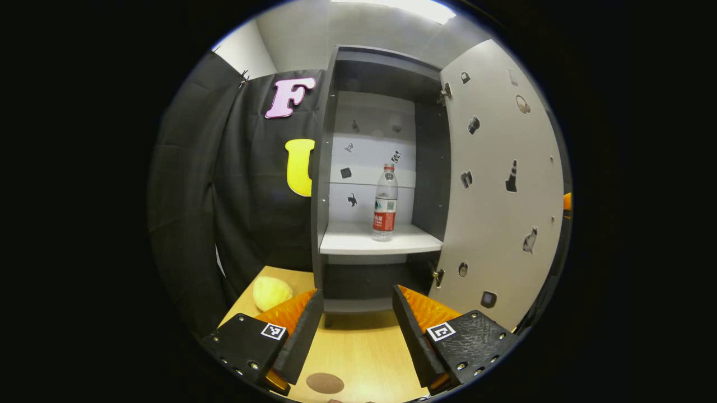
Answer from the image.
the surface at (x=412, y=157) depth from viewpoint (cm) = 69
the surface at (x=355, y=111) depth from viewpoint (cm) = 65
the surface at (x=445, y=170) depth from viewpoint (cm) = 47
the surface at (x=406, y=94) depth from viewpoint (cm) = 59
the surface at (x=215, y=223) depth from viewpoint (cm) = 87
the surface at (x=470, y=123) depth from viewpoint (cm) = 33
